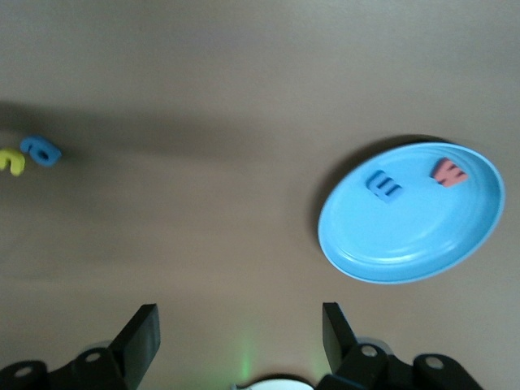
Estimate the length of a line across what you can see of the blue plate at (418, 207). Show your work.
Physical span ≈ 19.5 cm
Opposite edges: (322, 248), (500, 177)
Span in the image = sqrt((500 - 322)^2 + (248 - 177)^2) = 192 px
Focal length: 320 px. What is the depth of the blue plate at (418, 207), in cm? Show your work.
Distance from the camera = focal length * physical span / span in the image = 320 * 19.5 / 192 = 32.5 cm
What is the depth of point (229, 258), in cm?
41.3
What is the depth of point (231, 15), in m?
0.255
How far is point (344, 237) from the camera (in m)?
0.380
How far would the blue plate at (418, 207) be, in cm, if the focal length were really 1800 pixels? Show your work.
Distance from the camera = focal length * physical span / span in the image = 1800 * 19.5 / 192 = 182.8 cm
